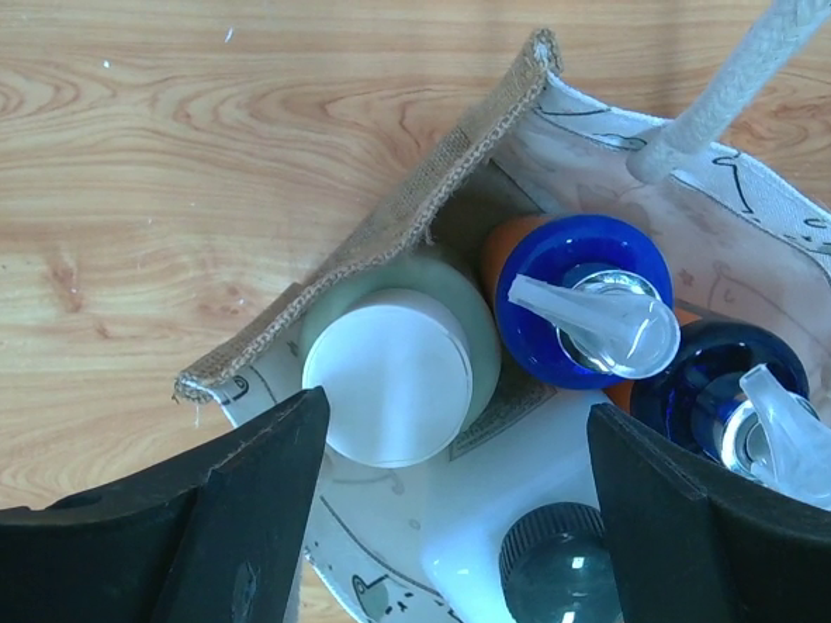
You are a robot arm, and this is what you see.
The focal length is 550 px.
> Relative to the hand, does the dark cap at (560, 570) fall on the left or right?
(A) right
(B) left
(A) right
> Which way is the cream cap at (387, 376), left or right of the gripper jaws?
(A) left
(B) right
(A) left
> teleop check: sideways distance from claw to the blue pump cap at (591, 303)?
(A) right 3 cm
(B) left 3 cm
(A) right 3 cm
